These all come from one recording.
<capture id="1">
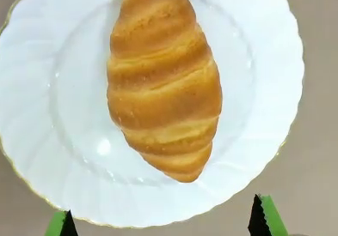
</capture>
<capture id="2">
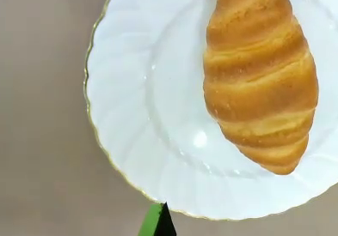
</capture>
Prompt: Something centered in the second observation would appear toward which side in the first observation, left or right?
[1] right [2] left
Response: [2] left

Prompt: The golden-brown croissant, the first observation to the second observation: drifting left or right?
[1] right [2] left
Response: [1] right

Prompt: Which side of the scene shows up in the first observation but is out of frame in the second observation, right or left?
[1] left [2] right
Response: [2] right

